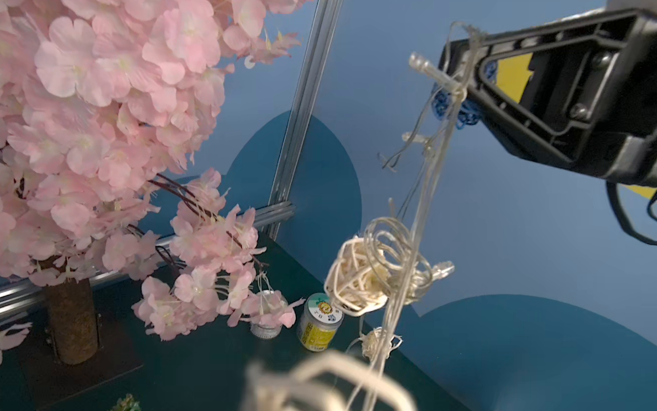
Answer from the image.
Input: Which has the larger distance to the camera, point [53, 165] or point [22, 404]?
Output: Point [22, 404]
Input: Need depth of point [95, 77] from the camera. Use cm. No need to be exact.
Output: 22 centimeters
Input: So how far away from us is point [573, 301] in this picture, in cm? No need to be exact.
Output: 58 centimeters
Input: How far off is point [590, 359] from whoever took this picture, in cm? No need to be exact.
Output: 57 centimeters
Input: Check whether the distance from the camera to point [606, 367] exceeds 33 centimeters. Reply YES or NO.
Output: YES
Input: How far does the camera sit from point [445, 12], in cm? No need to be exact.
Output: 63 centimeters
